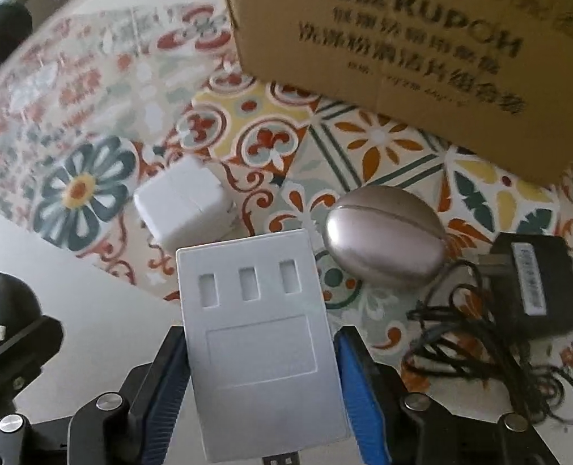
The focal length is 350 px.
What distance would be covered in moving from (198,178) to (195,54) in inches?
6.46

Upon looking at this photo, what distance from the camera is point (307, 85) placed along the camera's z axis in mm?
220

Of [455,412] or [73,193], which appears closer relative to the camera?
[455,412]

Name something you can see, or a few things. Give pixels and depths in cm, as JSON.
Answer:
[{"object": "cardboard box", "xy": [427, 27], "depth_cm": 13.8}, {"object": "white USB adapter", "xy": [259, 355], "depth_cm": 10.5}]

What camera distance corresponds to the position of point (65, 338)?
0.172 metres

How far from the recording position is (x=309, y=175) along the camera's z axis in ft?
0.674

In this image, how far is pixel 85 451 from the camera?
0.050 metres

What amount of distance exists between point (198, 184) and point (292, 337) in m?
0.100

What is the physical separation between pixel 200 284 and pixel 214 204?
0.207ft

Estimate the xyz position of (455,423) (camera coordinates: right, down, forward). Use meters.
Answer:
(0.039, 0.042, 0.063)

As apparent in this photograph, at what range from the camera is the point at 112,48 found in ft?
0.976

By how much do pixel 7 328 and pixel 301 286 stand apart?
0.396 ft

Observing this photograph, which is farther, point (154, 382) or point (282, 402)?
point (282, 402)

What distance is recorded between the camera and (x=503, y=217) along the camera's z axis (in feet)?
0.606

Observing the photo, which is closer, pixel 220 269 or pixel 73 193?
pixel 220 269

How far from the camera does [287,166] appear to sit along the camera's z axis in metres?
0.210

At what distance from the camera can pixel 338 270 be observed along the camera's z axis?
7.04 inches

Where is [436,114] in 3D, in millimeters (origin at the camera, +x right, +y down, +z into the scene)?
(90, -71, 187)
